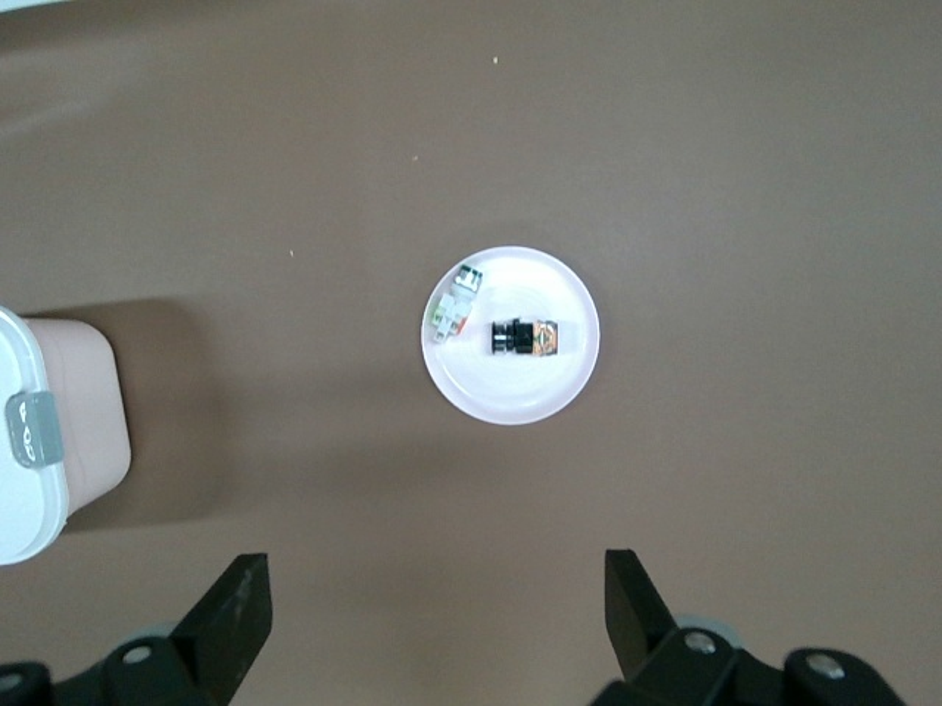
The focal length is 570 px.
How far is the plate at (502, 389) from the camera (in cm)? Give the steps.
Actual size ~ 18.5 cm
Edge pixels: (510, 246), (510, 424)
Size in the image = 424 - 246 = 178 px
Distance from the camera = focal length * actual size / size in the image = 570 * 18.5 / 178 = 59.2 cm
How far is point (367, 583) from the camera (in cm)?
64.2
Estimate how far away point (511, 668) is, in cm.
63.9
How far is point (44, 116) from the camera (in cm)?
62.0
